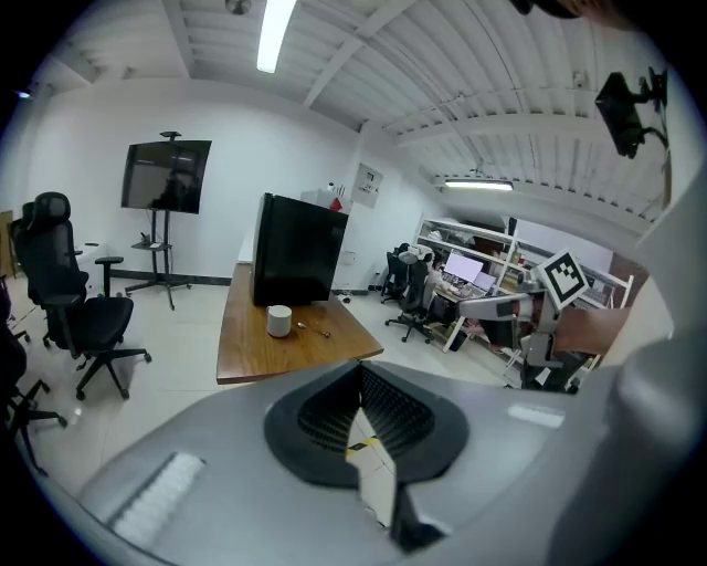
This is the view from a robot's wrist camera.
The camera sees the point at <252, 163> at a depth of 1.62 metres.
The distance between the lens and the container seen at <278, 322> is 0.52 metres.
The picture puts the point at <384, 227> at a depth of 2.87 metres.
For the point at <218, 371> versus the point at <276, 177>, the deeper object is the point at <276, 177>.
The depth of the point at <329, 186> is 1.86 metres.
